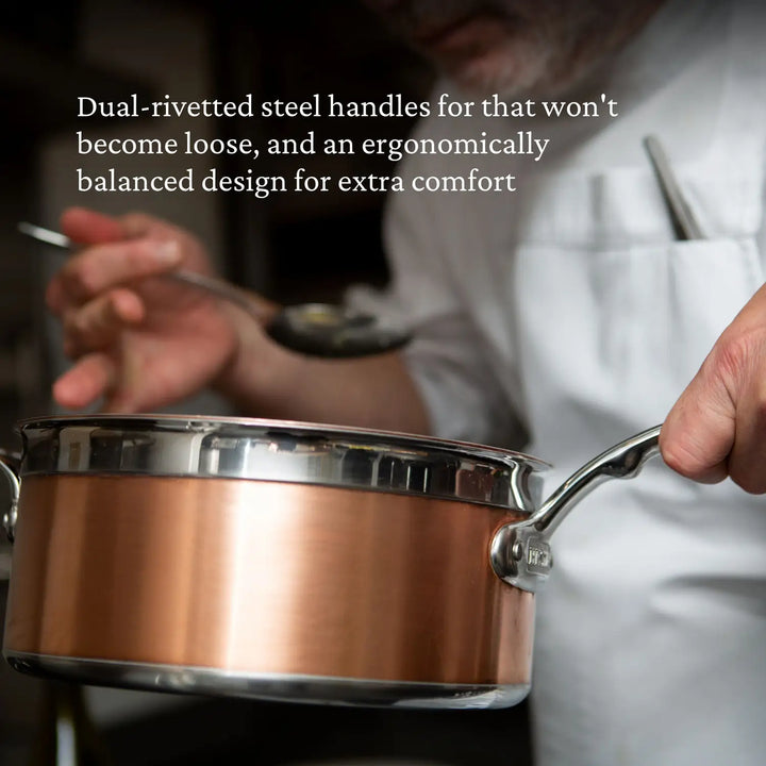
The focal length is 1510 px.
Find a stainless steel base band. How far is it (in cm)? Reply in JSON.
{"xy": [265, 682], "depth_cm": 48.6}
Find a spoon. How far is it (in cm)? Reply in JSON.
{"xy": [286, 320], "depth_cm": 87.7}
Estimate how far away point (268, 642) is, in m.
0.487
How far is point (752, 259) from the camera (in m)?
0.734
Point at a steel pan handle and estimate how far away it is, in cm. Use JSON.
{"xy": [534, 532], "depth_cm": 53.3}
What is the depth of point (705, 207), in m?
0.747
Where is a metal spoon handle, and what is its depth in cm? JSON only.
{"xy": [178, 275], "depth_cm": 81.9}
